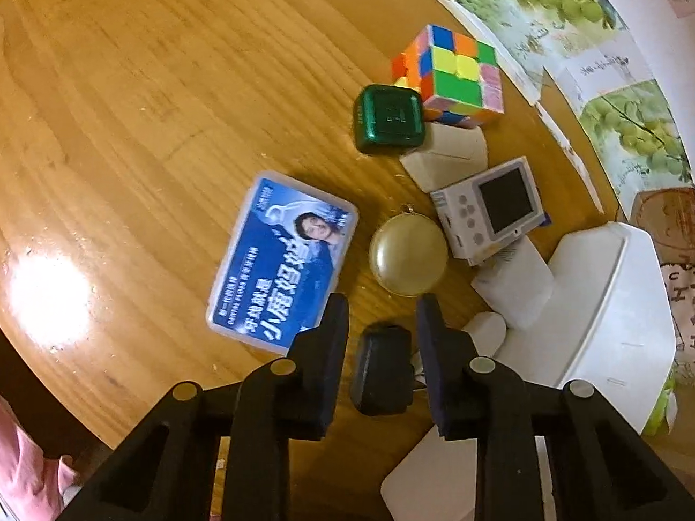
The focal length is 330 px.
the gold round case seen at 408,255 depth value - 204 mm
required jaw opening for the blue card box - 58 mm
